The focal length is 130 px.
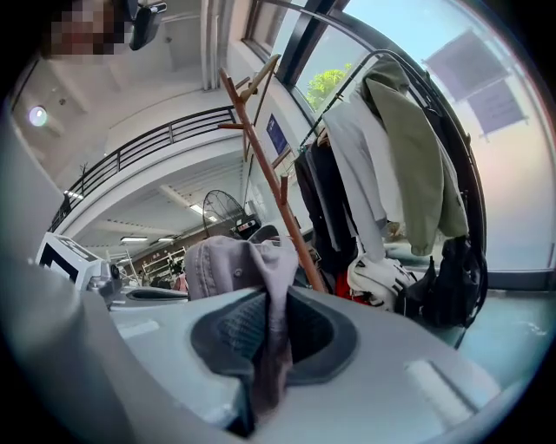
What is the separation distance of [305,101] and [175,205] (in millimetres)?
3784

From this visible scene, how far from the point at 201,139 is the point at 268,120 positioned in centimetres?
115.3

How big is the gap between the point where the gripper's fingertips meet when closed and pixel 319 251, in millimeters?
988

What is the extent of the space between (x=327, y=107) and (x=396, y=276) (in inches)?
45.62

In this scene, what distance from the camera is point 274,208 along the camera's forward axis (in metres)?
2.146

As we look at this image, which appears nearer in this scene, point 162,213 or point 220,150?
point 220,150

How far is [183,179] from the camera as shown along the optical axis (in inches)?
91.76

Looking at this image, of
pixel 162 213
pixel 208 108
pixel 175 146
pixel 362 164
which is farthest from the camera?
pixel 162 213

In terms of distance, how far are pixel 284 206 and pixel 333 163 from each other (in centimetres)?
48.6

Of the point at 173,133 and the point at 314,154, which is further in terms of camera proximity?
the point at 173,133

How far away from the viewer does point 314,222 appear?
0.852 metres

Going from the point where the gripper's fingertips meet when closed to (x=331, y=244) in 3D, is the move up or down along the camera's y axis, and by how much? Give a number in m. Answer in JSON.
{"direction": "down", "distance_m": 0.091}

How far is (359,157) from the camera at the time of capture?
18.73 inches

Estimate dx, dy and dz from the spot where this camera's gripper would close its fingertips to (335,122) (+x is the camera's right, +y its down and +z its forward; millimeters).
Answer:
(275, -529, 398)

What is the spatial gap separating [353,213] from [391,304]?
65.1 centimetres

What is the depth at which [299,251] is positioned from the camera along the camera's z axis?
1.140 feet

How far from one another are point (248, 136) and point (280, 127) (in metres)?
1.158

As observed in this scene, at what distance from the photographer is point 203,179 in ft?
8.820

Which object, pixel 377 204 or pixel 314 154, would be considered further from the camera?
pixel 314 154

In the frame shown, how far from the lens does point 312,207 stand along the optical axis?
83.8 cm

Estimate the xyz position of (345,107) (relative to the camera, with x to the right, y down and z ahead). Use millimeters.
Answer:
(346, -604, 513)

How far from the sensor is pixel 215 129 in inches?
79.08

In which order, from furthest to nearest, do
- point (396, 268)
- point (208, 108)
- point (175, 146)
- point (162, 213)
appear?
point (162, 213) → point (208, 108) → point (175, 146) → point (396, 268)

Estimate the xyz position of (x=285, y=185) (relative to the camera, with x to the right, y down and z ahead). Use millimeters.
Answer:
(14, -85, 287)

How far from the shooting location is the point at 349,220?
2.370 ft

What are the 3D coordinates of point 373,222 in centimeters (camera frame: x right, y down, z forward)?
(40.7, -0.2, 49.3)

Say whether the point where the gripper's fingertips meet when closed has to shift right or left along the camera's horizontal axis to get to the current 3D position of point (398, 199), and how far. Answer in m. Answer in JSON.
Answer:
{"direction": "right", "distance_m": 0.409}
